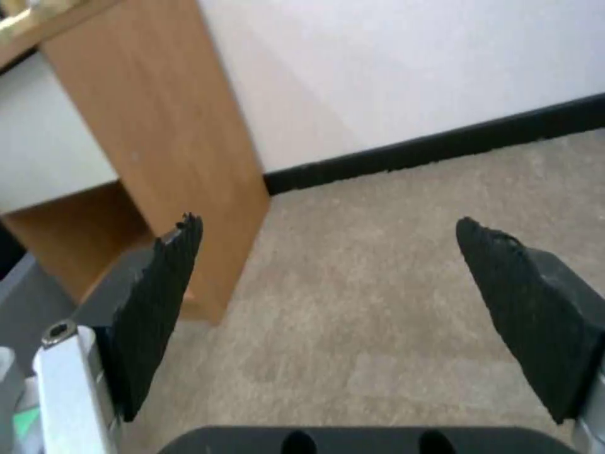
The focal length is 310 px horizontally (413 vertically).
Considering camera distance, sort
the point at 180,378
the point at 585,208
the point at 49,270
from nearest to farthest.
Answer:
the point at 585,208 < the point at 180,378 < the point at 49,270

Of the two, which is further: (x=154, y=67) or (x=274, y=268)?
(x=274, y=268)

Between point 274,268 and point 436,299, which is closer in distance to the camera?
point 436,299

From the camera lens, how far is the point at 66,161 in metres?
0.464

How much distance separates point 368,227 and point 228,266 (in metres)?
0.296

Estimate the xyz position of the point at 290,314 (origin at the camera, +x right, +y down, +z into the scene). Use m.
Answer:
(-0.022, 0.117, 0.556)

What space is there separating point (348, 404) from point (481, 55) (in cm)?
49.0

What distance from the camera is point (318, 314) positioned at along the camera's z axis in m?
0.532

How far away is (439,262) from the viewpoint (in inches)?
19.74

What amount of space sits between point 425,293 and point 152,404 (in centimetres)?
49.2

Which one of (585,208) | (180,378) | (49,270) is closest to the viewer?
(585,208)

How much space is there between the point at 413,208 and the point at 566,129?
290 mm

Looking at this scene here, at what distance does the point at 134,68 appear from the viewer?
0.482 metres

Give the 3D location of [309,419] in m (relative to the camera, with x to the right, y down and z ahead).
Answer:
(0.010, 0.200, 0.427)

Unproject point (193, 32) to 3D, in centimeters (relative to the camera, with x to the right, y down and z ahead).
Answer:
(-21.4, -28.9, 60.4)

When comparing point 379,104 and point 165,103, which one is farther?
point 379,104

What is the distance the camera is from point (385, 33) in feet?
1.815

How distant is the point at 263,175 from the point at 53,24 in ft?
1.547

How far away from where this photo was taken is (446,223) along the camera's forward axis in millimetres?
547

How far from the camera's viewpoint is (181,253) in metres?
0.109

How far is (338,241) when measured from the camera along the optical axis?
0.623 m

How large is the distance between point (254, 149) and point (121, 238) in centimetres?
41.6

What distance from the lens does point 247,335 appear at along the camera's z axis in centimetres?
56.3
